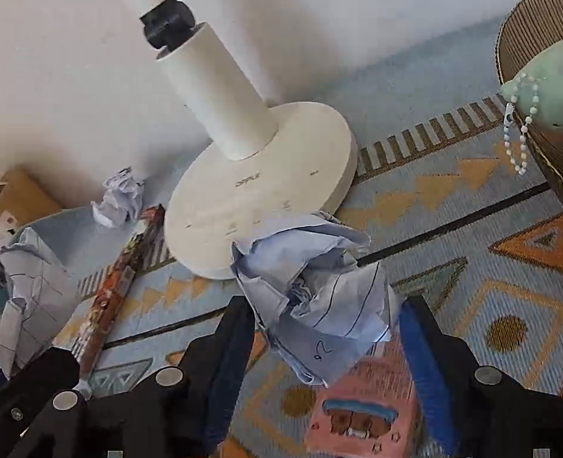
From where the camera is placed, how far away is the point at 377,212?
20.4cm

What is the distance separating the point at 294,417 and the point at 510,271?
12.2 centimetres

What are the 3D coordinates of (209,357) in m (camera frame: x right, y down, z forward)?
(-0.019, 0.032, 0.087)

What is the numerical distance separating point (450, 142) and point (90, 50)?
0.31 meters

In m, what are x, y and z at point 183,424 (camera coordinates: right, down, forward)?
(-0.022, 0.041, 0.068)

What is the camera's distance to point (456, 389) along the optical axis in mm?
69

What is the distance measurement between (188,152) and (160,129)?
3.8 centimetres

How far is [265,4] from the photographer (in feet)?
0.85

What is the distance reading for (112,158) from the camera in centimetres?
36.6

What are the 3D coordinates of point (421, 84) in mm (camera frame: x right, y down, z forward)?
(105, -111, 251)

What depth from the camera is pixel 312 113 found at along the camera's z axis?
26.8 cm

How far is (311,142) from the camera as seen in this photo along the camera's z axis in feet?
0.81

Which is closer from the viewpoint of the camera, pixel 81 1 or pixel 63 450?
pixel 63 450

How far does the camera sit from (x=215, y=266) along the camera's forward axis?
22.2 centimetres

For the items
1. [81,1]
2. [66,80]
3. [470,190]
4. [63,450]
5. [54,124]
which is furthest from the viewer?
[54,124]

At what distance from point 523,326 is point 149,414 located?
0.14 m

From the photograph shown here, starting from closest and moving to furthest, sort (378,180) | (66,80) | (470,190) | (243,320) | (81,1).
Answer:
(243,320) → (470,190) → (378,180) → (81,1) → (66,80)

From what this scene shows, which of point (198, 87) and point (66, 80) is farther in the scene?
point (66, 80)

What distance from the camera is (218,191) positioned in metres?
0.27

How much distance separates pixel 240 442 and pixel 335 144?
18.5cm

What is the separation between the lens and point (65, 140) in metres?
0.34

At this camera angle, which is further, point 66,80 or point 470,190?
point 66,80

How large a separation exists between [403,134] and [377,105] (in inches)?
1.77
